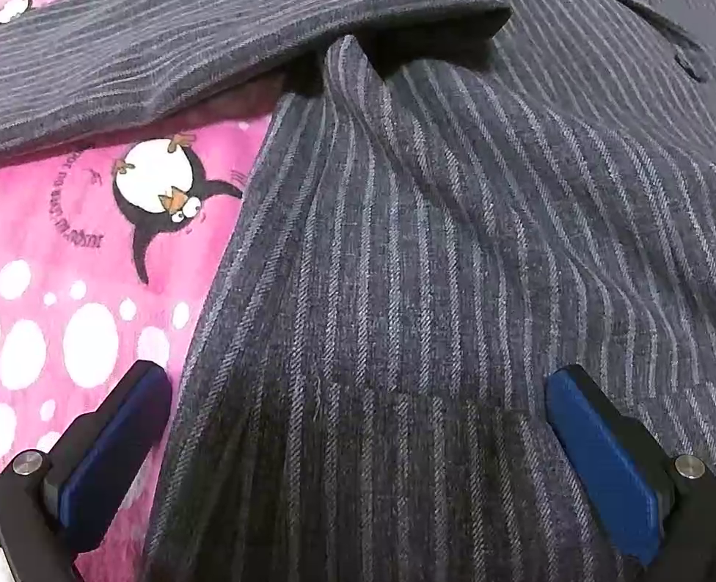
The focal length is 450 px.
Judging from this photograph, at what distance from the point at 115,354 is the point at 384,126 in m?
0.10

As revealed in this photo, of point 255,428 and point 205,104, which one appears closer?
point 255,428

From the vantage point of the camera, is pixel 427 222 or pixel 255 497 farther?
pixel 427 222

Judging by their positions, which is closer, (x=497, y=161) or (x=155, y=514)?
(x=155, y=514)

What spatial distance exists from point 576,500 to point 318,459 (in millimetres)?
60

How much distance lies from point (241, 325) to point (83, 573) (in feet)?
0.25

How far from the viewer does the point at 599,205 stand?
114mm

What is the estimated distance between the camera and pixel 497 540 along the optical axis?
8.5 cm

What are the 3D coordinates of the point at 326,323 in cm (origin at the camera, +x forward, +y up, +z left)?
(11.0, -0.8, 0.8)

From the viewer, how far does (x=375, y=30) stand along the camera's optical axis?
13.8 cm

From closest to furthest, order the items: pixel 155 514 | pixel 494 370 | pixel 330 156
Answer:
pixel 155 514, pixel 494 370, pixel 330 156

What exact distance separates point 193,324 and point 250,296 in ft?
0.06

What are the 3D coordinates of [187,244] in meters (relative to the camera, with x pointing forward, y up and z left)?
(0.127, 0.013, 0.051)

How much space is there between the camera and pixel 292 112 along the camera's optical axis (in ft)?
0.48

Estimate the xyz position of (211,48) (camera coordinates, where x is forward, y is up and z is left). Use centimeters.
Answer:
(14.1, 8.7, 5.4)

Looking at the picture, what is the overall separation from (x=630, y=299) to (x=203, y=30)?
0.574 feet

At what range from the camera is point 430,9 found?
0.434ft

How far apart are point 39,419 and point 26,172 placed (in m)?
0.10

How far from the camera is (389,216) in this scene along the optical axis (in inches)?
4.93

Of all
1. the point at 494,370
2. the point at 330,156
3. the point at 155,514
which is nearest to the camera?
the point at 155,514

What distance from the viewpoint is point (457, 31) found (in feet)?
0.49

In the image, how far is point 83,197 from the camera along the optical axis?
133 mm

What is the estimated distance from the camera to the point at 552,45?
0.578 ft
